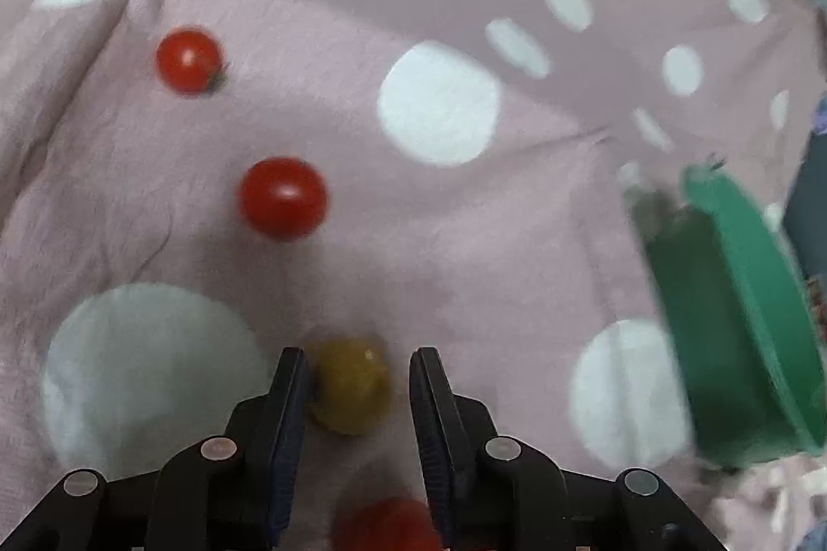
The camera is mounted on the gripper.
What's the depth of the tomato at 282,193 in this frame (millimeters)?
About 148 millimeters
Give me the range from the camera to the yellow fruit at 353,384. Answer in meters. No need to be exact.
About 0.13 meters
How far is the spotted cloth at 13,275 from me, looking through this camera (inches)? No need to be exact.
About 4 inches
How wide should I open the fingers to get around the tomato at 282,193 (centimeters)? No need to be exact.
About 3 centimeters
